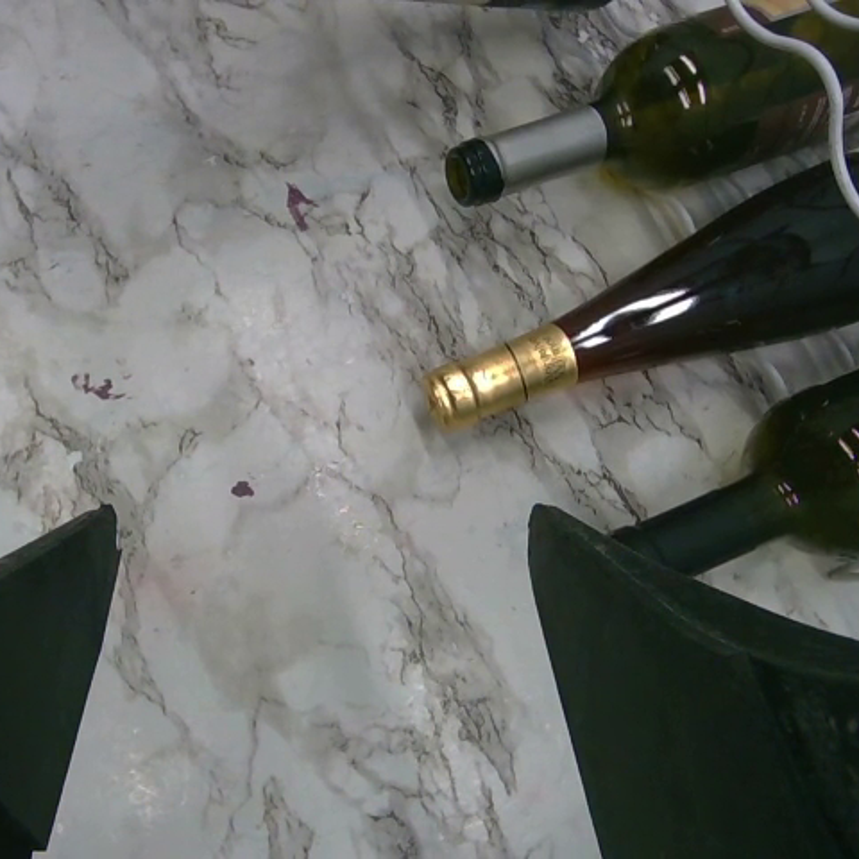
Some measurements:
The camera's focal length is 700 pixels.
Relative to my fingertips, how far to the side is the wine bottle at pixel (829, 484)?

right 0.193 m

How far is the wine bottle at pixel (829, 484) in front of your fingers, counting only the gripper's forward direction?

about 0.076 m

